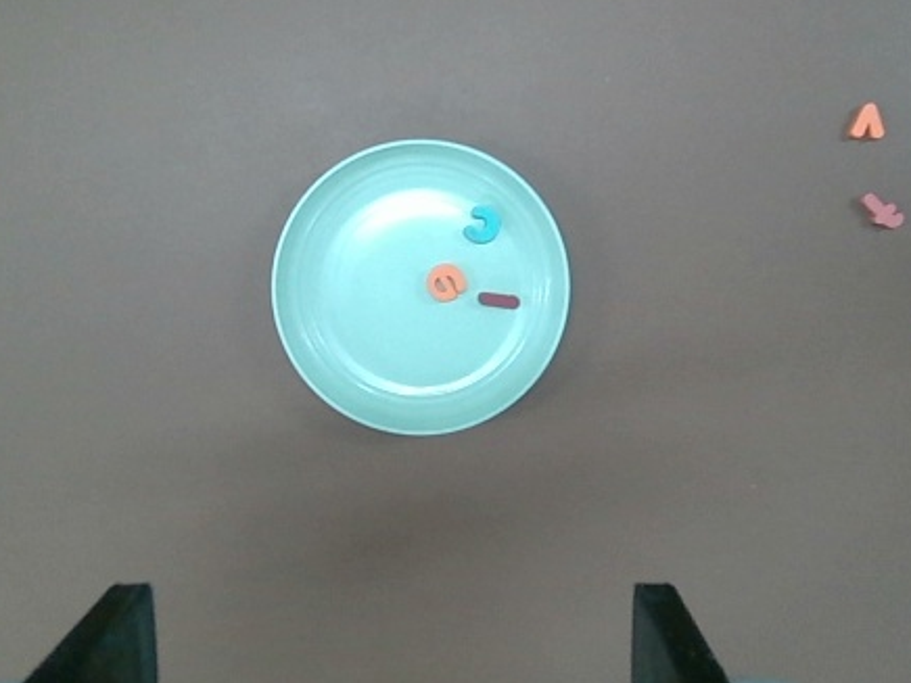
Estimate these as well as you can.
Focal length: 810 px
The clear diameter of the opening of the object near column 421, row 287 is 18.5 cm.
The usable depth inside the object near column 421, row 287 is 1.8 cm.
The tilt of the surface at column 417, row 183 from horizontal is 19°.
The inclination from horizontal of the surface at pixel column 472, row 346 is 2°.
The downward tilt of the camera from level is 82°.
